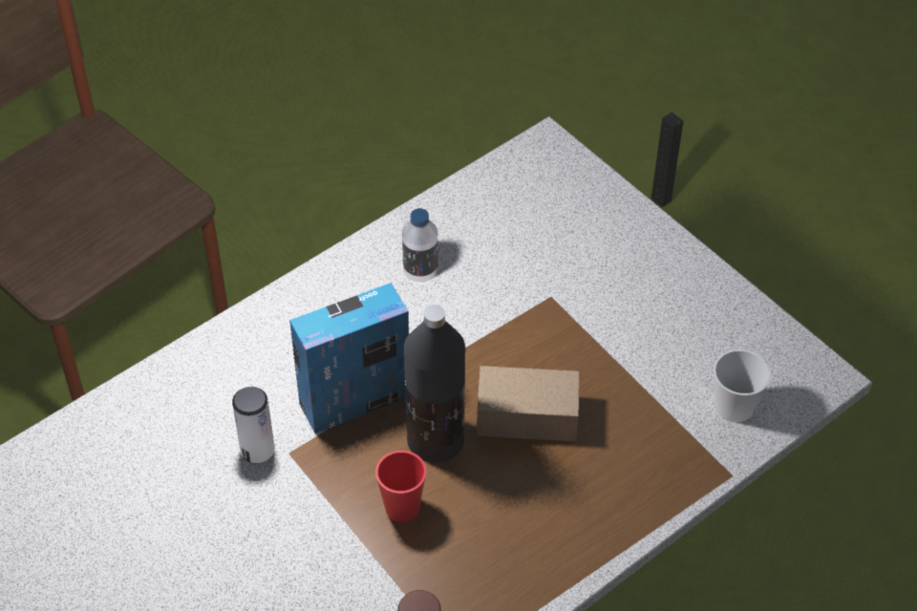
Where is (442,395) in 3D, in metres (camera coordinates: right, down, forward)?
(-0.023, 0.130, 2.416)

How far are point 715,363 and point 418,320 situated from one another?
0.490m

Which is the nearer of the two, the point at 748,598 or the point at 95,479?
the point at 95,479

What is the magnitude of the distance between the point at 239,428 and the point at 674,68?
2.187m

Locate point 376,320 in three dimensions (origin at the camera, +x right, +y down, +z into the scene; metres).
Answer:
(-0.119, 0.022, 2.450)

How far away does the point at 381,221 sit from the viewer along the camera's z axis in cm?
285.8

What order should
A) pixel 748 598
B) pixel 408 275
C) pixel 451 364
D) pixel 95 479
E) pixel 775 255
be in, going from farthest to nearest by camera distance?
pixel 775 255, pixel 748 598, pixel 408 275, pixel 95 479, pixel 451 364

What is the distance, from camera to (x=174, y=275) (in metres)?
3.874

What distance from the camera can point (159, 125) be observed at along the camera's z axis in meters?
4.179

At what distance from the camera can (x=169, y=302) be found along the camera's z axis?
12.545 ft

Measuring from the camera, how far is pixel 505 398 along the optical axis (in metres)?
2.542

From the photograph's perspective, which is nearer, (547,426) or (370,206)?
(547,426)

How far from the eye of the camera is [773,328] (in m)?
2.717

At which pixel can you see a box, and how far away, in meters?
(351,356), 2.479 meters

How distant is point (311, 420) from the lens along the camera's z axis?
8.416ft

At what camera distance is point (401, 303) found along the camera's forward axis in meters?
2.471

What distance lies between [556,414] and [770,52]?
2116mm

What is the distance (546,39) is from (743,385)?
1959 mm
